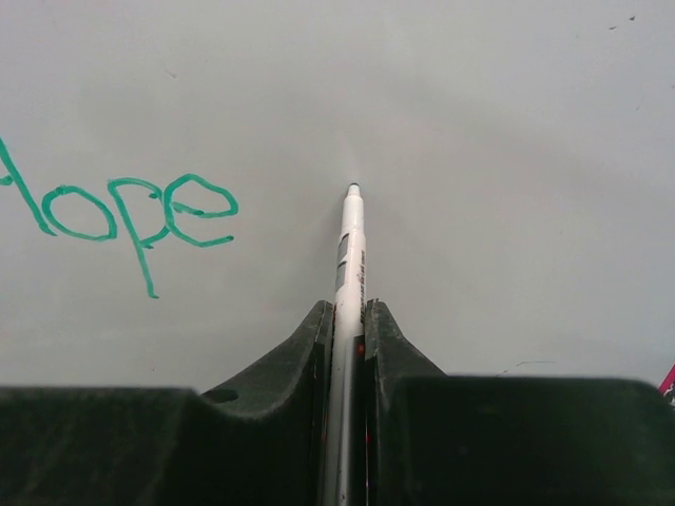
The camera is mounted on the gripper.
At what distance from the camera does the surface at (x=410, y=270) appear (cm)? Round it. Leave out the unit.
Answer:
22
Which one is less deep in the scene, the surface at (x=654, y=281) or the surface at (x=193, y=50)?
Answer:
surface at (x=193, y=50)
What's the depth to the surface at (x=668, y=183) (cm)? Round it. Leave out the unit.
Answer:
20
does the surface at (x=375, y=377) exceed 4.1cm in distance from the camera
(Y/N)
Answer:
Y.
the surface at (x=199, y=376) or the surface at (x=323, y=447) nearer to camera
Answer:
surface at (x=323, y=447)
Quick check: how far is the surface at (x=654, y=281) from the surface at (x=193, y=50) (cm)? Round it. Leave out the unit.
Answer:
25
